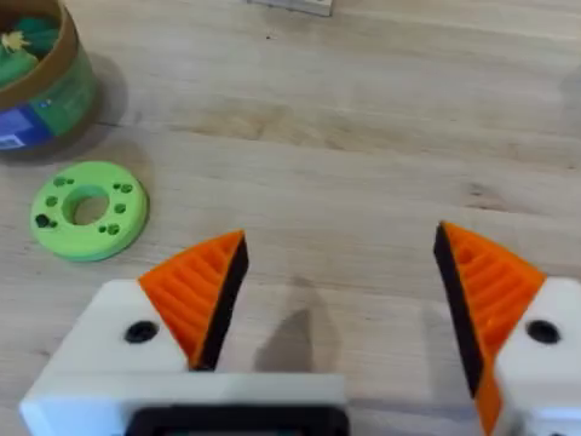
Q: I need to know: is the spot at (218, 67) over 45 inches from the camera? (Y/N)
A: N
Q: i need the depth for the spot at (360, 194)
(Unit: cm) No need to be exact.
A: ~41 centimetres
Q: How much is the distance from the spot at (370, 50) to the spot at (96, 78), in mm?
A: ~287 millimetres
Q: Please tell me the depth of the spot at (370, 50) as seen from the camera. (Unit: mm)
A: ~477 millimetres
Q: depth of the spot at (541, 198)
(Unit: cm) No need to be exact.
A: ~40 centimetres
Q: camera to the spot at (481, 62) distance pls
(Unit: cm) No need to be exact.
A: ~47 centimetres
